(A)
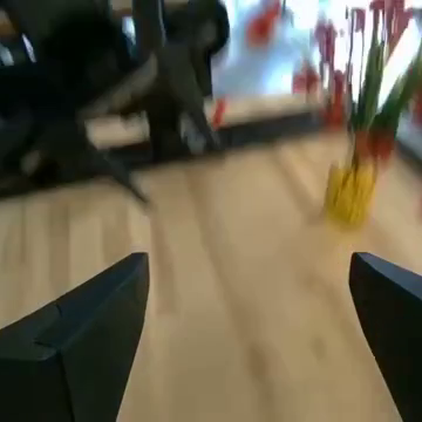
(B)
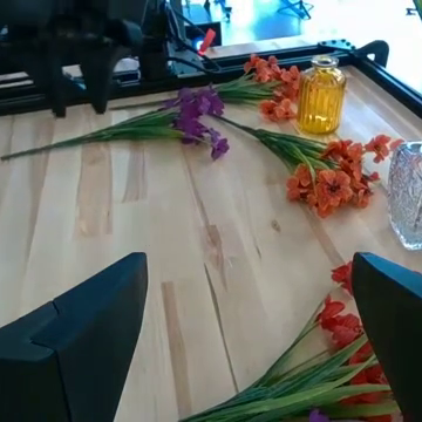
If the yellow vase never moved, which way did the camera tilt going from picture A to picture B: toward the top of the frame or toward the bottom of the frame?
toward the bottom of the frame
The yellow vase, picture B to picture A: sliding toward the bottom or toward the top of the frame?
toward the bottom
